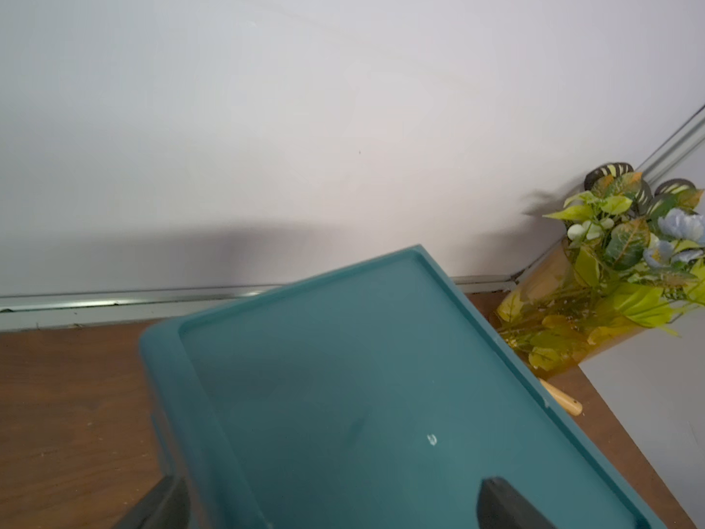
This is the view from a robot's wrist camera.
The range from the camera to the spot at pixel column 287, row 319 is 16.4 cm.
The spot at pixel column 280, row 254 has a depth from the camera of 41.1 cm.
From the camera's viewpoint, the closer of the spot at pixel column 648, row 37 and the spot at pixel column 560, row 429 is the spot at pixel column 560, row 429.
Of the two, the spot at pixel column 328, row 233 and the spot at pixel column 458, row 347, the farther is the spot at pixel column 328, row 233.
